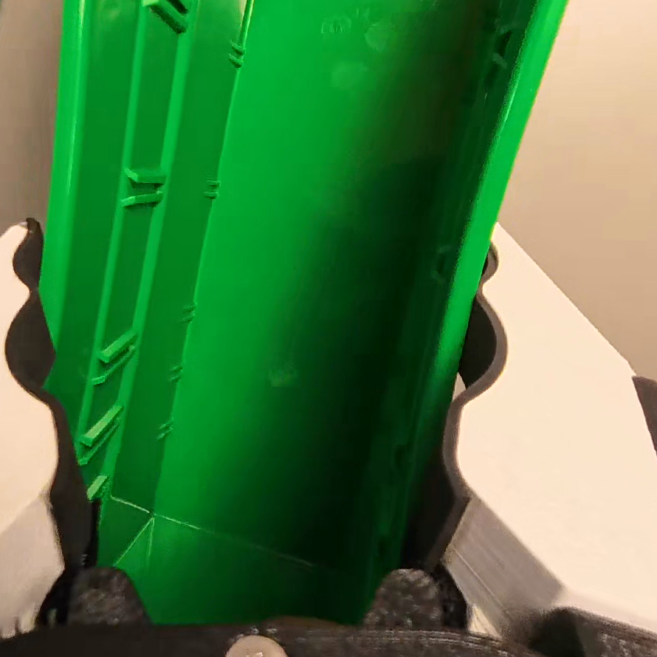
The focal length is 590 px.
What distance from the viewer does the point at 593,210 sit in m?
0.265

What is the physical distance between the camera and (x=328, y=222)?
19.6 cm

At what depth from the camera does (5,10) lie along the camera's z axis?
0.258 metres

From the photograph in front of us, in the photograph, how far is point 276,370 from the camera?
0.694ft

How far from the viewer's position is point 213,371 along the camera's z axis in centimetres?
21.4

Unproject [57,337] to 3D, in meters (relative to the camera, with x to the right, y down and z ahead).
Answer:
(-0.060, 0.001, 0.125)

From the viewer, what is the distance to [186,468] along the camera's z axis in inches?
8.86

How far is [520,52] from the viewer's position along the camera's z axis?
99 mm

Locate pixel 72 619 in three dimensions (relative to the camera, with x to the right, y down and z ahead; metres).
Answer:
(-0.025, 0.027, 0.058)

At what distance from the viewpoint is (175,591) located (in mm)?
219

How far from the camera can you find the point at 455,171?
15.3 centimetres

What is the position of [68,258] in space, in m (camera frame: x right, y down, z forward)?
(-0.056, -0.015, 0.119)
